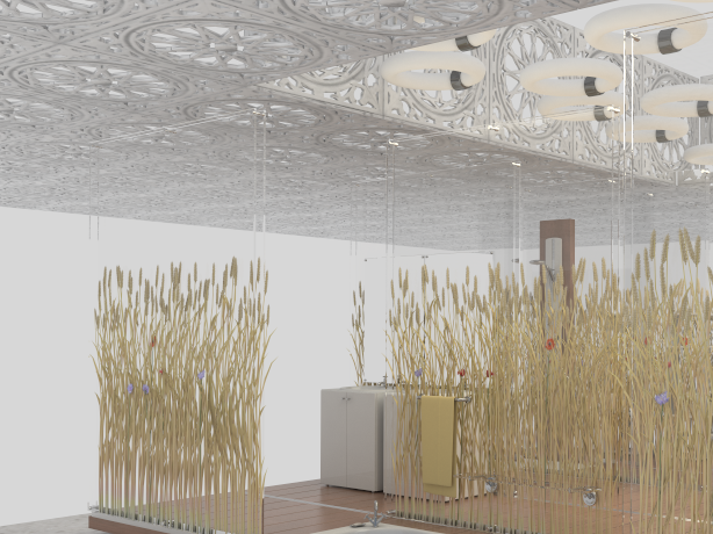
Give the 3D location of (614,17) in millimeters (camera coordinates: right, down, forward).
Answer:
(1447, -1394, 5753)

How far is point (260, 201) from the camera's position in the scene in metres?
6.29

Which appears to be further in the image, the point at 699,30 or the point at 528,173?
the point at 528,173

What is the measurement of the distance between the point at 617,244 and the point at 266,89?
241 centimetres

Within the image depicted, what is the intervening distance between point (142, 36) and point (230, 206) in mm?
1251

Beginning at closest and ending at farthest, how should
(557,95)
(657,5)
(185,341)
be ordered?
(657,5) → (185,341) → (557,95)

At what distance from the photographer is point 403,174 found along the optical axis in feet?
23.2

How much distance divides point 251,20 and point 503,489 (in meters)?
3.18

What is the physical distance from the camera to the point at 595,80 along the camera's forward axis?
7.30 metres

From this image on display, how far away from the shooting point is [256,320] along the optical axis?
6272mm

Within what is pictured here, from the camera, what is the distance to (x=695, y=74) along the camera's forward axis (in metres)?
4.23

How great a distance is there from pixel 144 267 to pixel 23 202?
20.7ft

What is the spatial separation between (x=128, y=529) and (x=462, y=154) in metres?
3.38

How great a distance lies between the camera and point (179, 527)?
660cm

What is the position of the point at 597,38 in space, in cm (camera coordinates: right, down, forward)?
(141, -133, 601)

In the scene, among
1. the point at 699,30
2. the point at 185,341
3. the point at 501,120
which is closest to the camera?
the point at 699,30

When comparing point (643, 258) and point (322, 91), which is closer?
point (643, 258)

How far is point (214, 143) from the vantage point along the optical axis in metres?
6.52

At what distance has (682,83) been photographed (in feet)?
14.0

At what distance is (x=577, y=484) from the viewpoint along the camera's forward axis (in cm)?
596

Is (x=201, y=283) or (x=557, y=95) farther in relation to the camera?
(x=557, y=95)

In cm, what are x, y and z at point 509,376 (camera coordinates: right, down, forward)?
(95, 69, 636)

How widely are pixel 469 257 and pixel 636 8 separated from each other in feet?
6.08
